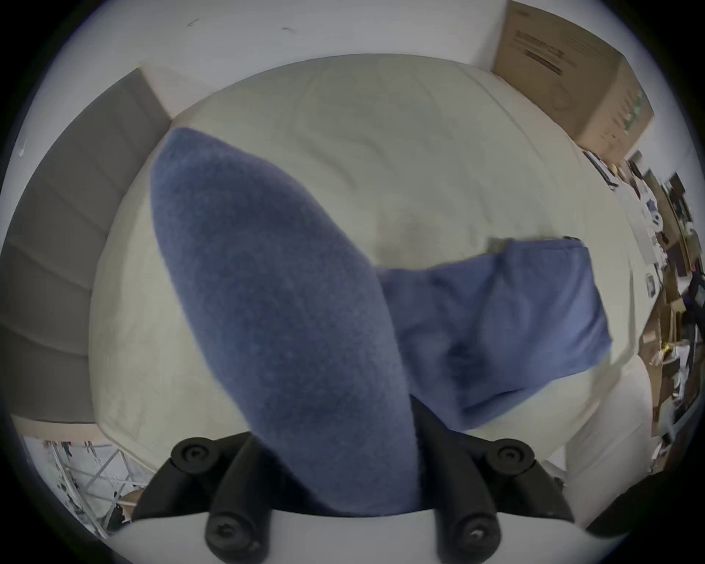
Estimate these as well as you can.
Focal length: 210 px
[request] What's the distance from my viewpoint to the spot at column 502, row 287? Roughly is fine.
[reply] The depth is 18 centimetres.
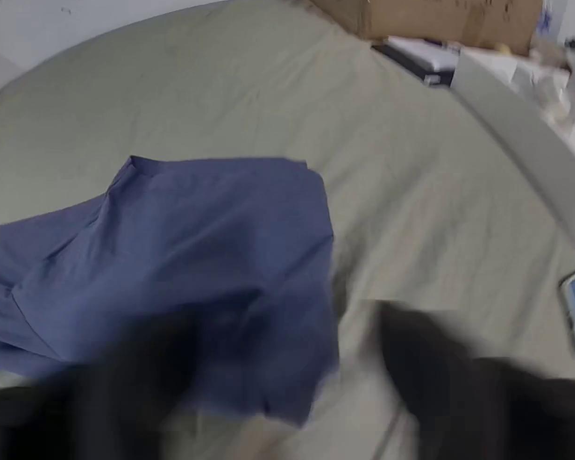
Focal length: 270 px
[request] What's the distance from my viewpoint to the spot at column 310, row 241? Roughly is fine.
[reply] The depth is 20 centimetres.
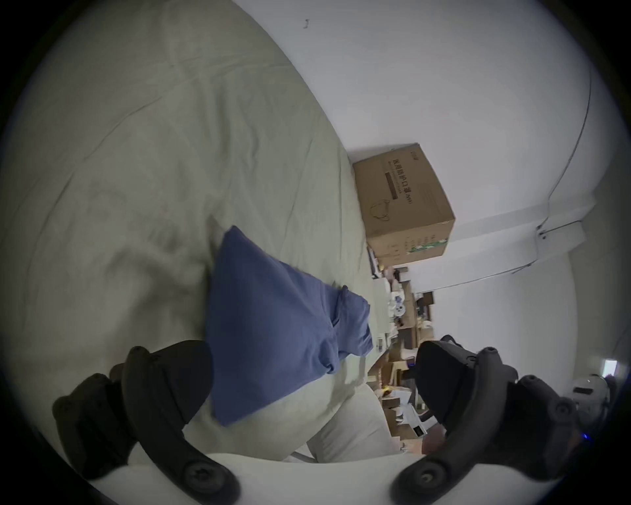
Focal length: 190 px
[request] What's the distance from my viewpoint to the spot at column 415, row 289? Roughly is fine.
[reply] The depth is 274 centimetres.
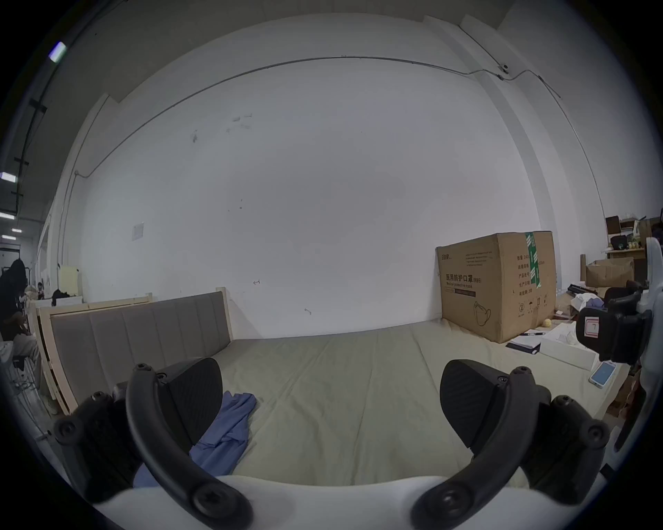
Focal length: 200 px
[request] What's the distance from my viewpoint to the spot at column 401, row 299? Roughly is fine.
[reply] The depth is 124 centimetres.
